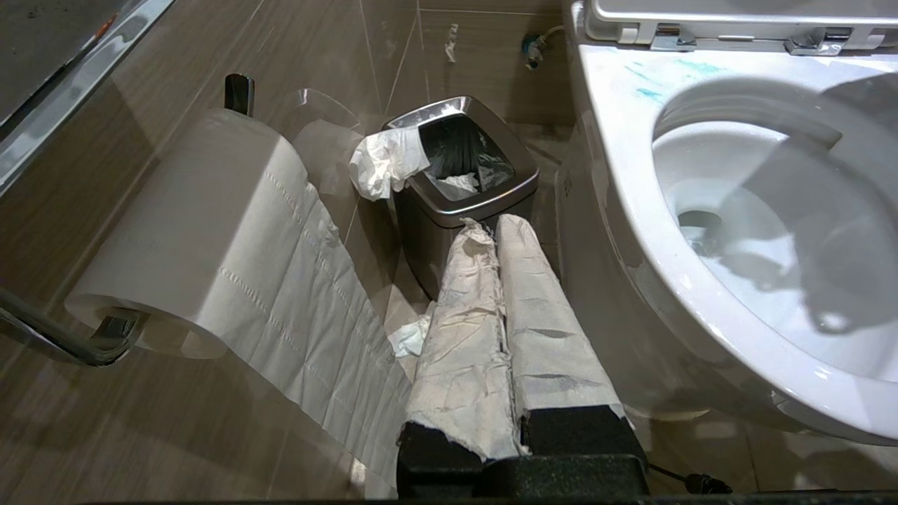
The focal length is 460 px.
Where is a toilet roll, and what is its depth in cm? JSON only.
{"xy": [190, 231], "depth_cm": 18.1}
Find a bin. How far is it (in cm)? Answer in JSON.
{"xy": [449, 211], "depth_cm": 59.8}
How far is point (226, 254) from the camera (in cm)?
18.7
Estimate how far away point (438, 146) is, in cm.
75.4
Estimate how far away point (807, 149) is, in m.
0.572
